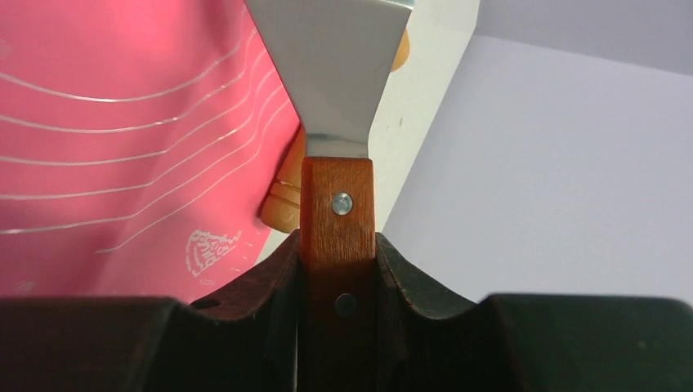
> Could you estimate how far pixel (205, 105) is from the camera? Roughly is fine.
Roughly 0.17 metres from the viewpoint.
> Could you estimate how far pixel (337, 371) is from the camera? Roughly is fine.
Somewhere near 0.10 metres.
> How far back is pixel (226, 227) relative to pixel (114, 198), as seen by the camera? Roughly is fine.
Roughly 0.08 metres farther from the camera.
